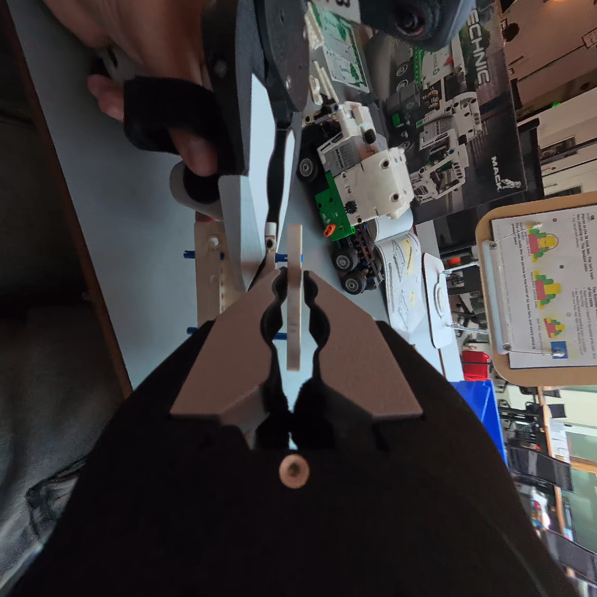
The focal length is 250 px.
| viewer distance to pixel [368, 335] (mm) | 89 |
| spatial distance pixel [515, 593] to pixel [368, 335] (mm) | 60 |
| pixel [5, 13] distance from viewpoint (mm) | 135 |
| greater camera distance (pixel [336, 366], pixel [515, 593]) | pixel [336, 366] |
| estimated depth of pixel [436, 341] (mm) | 575 |
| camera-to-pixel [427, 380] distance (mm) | 72 |
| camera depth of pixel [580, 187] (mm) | 4824 |
